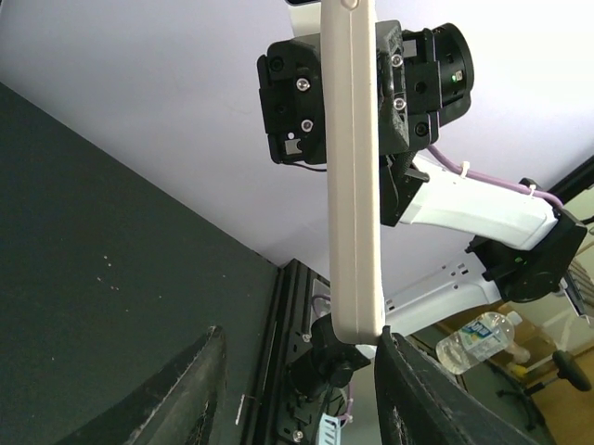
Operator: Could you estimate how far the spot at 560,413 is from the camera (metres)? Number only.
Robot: 2.689
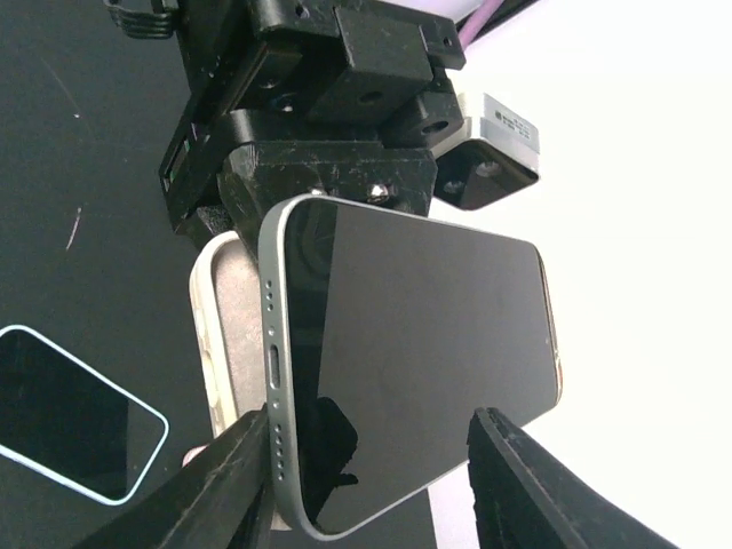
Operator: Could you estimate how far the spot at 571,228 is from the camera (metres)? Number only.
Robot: 0.586
